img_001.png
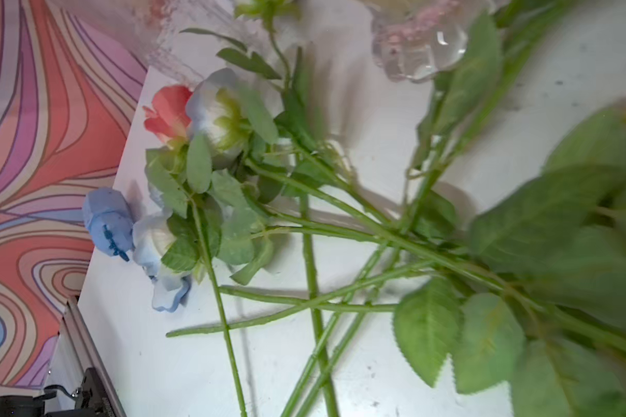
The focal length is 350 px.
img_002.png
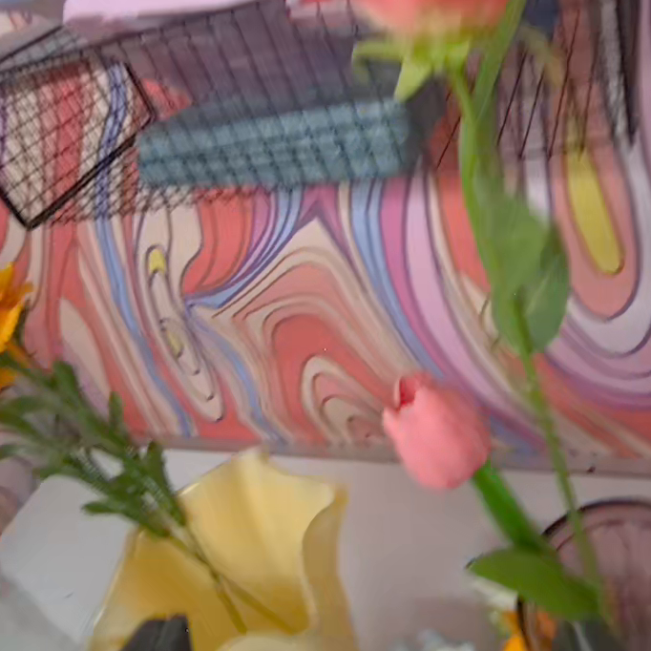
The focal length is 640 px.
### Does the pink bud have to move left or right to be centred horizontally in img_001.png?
Right

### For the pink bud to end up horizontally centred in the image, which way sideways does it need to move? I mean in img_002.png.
Left

